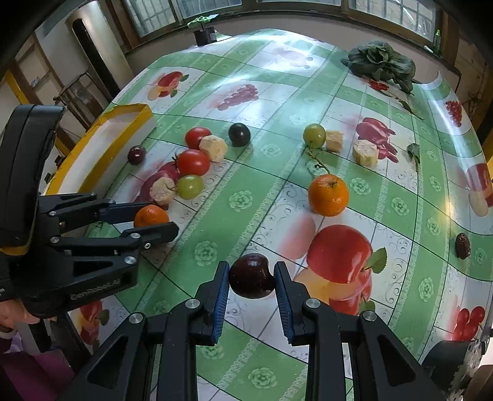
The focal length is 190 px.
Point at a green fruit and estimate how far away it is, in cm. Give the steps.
Pixel: (189, 185)
Opposite edges: (187, 175), (193, 198)
Apparent size = √((193 − 187)² + (198 − 175)²) = 24 px
Actual size ≈ 2.3 cm
Depth = focal length × actual size / apparent size = 190 × 2.3 / 24 = 18.2 cm
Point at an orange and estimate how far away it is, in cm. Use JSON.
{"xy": [327, 191], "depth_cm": 13.8}
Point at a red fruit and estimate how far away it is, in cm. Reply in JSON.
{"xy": [192, 162], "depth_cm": 18.0}
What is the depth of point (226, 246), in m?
0.162
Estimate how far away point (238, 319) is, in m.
0.135
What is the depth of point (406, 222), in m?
0.141
